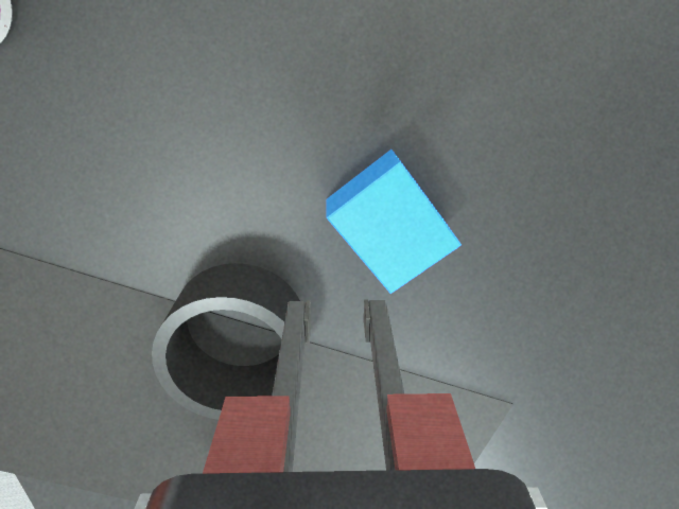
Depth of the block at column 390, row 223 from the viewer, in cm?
Approx. 26.9 cm.
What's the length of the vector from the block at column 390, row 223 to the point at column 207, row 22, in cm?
Approx. 15.1 cm.
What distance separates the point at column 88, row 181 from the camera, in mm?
Approx. 294 mm.
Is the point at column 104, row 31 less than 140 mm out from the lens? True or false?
False.
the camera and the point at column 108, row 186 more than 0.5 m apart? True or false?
False.
